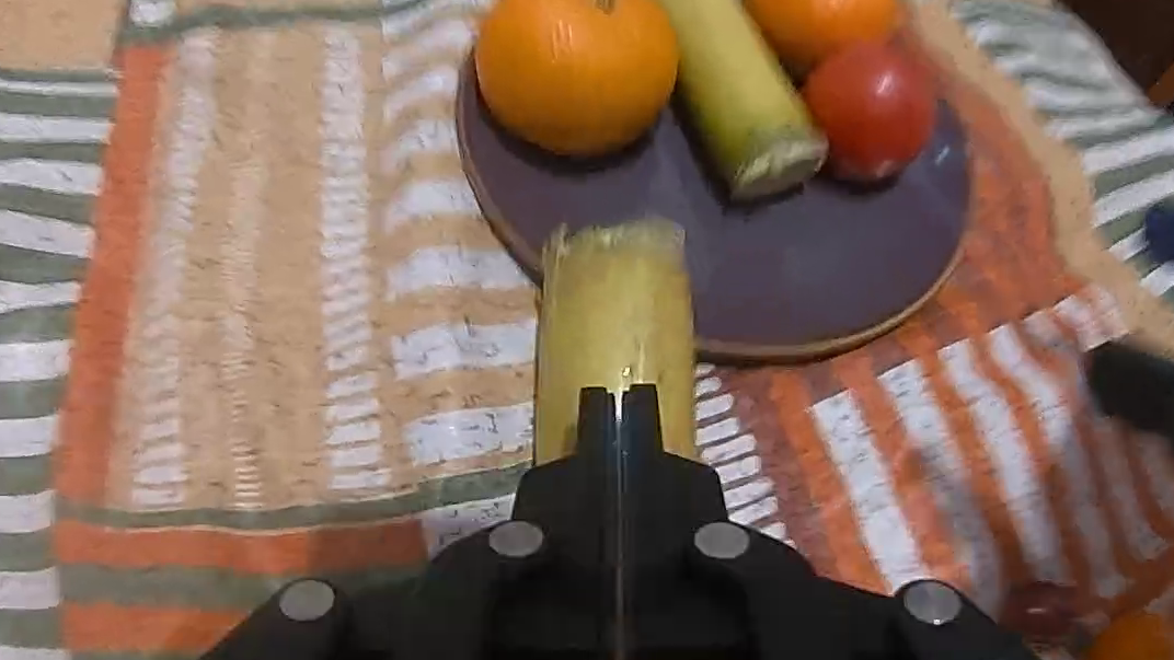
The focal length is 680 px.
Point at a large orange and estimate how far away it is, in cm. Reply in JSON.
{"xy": [575, 50], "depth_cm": 19.6}
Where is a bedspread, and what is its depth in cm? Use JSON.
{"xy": [168, 322], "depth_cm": 17.4}
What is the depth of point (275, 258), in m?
0.194
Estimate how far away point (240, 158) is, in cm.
21.1
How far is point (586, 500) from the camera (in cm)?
9.1
